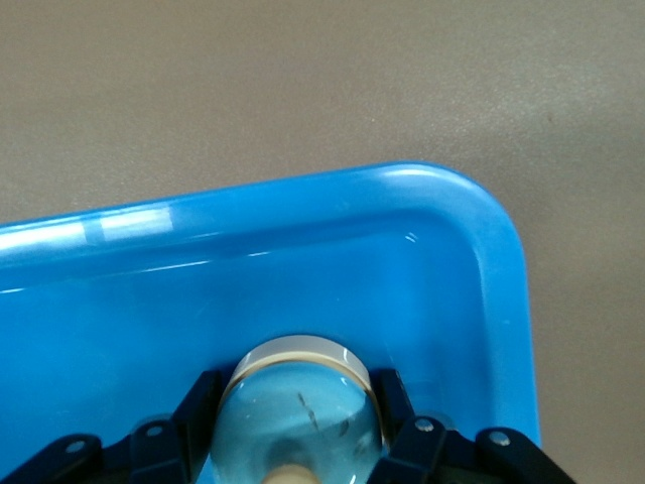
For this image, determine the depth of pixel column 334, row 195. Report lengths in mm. 112 millimeters.
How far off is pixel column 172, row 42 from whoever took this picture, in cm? 14.0 centimeters.
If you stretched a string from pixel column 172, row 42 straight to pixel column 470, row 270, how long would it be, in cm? 13.1 centimeters.
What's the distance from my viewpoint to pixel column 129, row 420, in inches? 6.2 inches.
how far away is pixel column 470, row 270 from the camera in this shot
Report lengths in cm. 12.2 centimeters.
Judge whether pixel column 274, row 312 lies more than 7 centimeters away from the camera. Yep.
